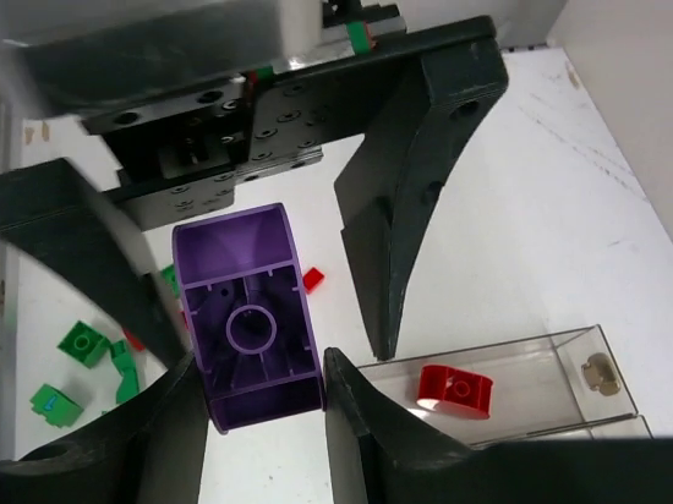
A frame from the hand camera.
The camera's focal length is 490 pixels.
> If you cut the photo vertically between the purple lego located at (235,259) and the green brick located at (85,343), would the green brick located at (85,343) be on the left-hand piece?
Yes
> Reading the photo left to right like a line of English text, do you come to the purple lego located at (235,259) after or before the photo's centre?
Before
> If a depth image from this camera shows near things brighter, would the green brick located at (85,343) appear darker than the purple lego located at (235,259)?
Yes
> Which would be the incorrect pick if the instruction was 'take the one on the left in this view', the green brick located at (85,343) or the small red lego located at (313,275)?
The small red lego
